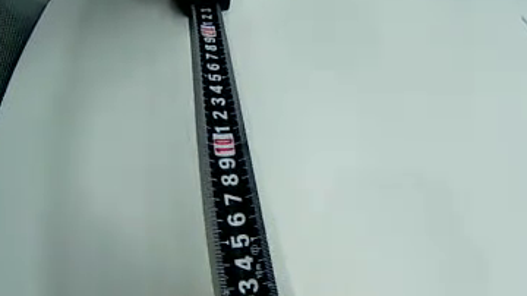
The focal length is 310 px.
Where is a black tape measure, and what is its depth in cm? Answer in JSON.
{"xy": [240, 254], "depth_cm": 13.3}
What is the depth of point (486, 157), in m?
0.160
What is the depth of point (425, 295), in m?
0.127
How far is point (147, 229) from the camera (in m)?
0.149
